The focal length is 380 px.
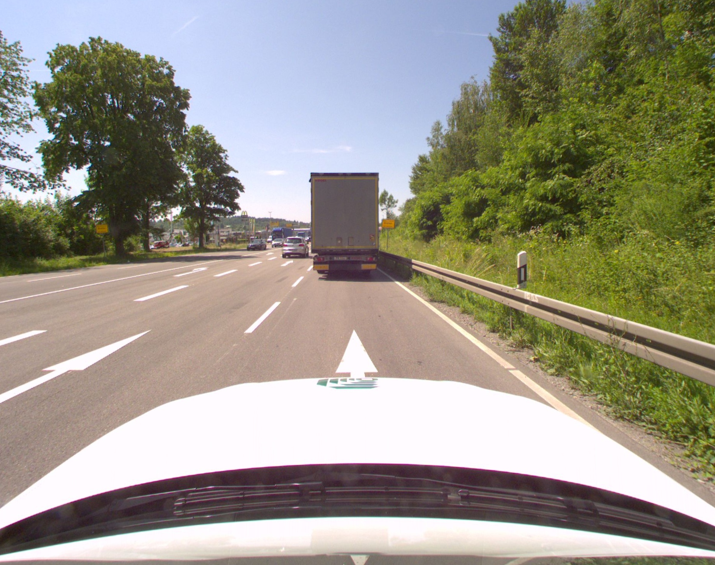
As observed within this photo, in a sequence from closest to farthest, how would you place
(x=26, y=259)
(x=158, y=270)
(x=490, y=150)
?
1. (x=158, y=270)
2. (x=490, y=150)
3. (x=26, y=259)

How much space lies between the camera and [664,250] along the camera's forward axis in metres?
7.36

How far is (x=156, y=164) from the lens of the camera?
28077mm

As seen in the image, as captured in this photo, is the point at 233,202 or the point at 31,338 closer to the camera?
the point at 31,338

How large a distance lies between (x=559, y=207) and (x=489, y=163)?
1114 cm

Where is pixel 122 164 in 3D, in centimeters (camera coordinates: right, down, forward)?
(-1822, -902, 2740)

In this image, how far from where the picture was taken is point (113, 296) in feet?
33.3

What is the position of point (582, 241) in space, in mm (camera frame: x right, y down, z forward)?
(5234, -978, 8956)

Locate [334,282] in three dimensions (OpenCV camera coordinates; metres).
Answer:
(-0.87, -0.03, 13.30)

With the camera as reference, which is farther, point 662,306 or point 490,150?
point 490,150

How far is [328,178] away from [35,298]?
369 inches

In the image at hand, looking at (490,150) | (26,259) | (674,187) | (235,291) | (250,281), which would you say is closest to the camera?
(674,187)

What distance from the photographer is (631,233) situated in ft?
31.5

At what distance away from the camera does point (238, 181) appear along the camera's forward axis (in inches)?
2138

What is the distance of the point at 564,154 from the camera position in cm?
1285

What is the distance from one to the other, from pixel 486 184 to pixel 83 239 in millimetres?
35388

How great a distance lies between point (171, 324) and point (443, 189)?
79.9 ft

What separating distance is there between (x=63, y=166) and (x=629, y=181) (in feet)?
113

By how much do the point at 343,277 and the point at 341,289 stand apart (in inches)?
135

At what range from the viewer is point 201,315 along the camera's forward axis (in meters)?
7.59

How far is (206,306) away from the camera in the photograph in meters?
8.65

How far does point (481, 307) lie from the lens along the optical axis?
25.3ft

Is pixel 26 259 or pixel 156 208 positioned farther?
pixel 156 208
